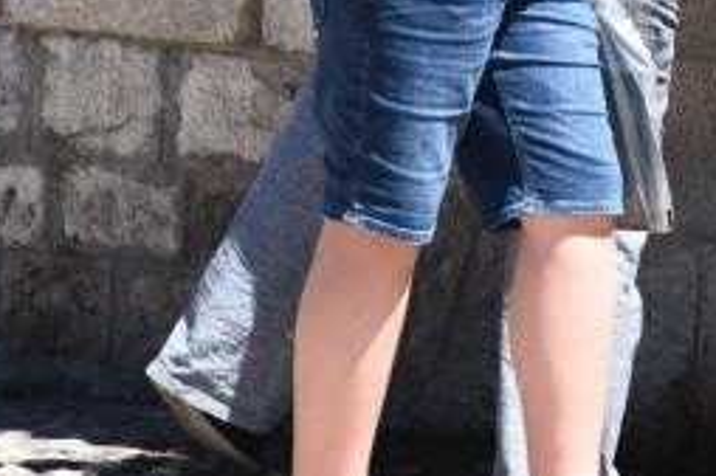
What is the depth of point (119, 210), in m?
10.884
